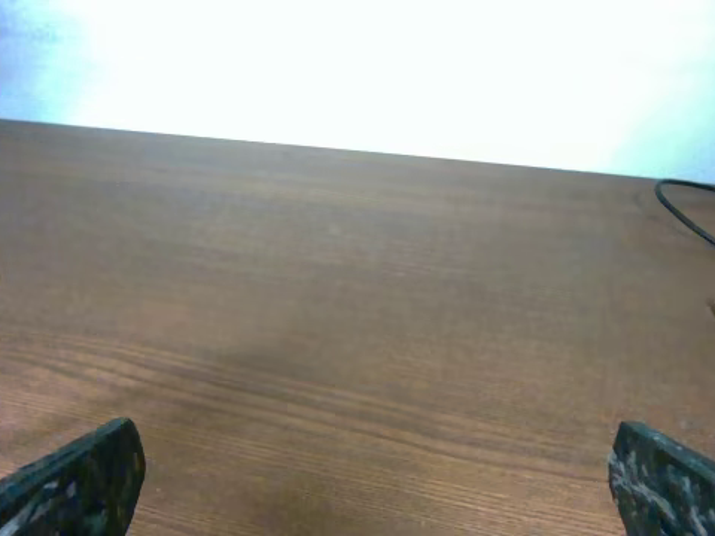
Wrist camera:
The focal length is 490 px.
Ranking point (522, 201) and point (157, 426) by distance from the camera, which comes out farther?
point (522, 201)

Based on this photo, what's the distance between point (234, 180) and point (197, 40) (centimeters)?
19.5 cm

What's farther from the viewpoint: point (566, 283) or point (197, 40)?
point (197, 40)

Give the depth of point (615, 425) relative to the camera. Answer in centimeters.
28.2 cm

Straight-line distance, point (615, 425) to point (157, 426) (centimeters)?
27.4 cm

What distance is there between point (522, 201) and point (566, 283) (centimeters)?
14.3 cm

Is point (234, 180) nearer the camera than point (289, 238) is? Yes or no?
no

